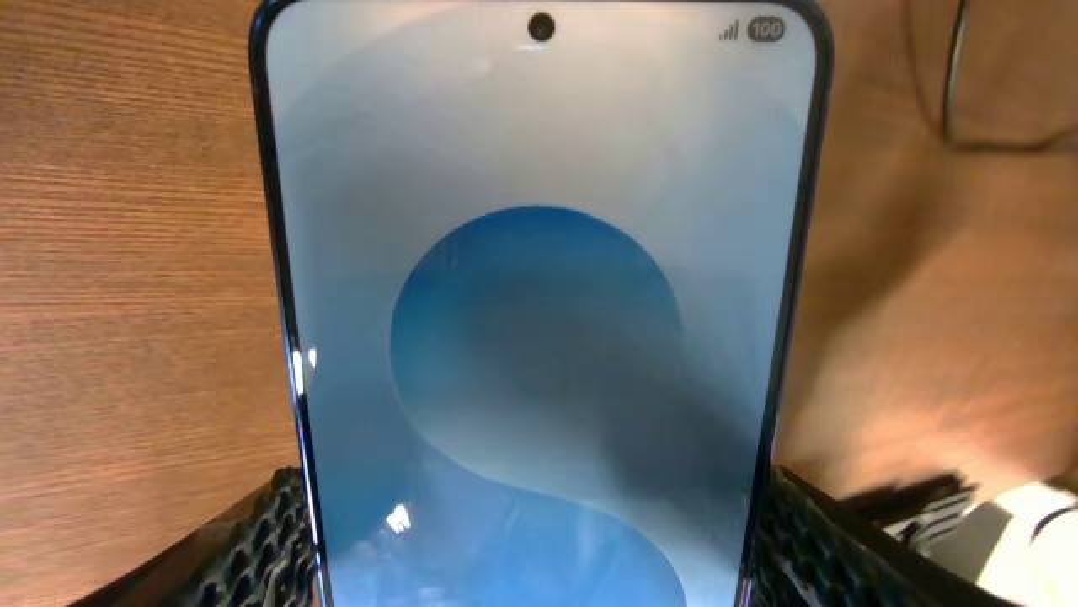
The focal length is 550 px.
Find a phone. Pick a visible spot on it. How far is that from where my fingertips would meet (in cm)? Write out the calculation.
Where the fingertips would meet: pixel (534, 498), depth ≈ 9.5 cm
Phone: pixel (541, 157), depth ≈ 7.8 cm
Ahead = object depth - fingertip depth = 7.8 - 9.5 = -1.7 cm
Right of the fingertips ≈ 0.1 cm
Down from the fingertips ≈ -5.5 cm
Total distance = √(ahead² + right² + down²) = √((-1.7)² + 0.1² + (-5.5)²) = 5.8 cm
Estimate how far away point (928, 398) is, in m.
0.47
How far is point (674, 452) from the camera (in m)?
0.09
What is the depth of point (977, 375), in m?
0.50
